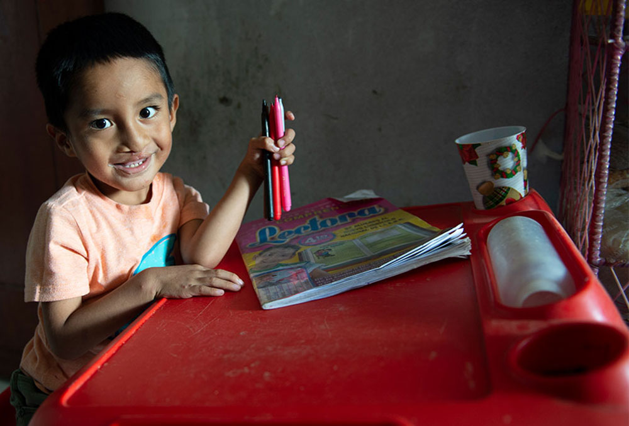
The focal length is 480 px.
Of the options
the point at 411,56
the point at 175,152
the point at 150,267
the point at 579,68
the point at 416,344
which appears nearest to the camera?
the point at 416,344

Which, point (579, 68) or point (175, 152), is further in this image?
point (175, 152)

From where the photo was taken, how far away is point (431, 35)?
3.78ft

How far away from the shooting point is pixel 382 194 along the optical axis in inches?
51.2

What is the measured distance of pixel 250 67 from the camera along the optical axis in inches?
51.6

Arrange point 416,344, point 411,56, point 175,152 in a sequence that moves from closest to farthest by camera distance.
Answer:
point 416,344
point 411,56
point 175,152

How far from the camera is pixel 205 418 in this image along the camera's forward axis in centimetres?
40

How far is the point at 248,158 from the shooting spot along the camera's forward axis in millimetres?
854

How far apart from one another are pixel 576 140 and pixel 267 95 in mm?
764

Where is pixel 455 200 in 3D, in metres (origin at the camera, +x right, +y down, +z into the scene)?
(0.36, -0.03, 1.25)

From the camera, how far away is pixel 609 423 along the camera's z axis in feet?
1.12

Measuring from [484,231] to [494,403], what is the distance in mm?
419

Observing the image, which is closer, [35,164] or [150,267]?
[150,267]

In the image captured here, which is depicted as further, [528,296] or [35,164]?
[35,164]

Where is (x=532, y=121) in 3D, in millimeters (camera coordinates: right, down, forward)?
(512, -216, 1133)

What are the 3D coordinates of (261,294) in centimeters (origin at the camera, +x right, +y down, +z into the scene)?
(-7, 11, 67)

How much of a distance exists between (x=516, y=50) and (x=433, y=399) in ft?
3.16

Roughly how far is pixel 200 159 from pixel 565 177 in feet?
3.18

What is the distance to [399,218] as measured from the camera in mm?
856

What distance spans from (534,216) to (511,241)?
13 cm

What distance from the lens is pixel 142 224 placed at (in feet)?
2.91

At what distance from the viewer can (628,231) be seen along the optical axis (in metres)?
0.83

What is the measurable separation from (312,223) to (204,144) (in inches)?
24.1
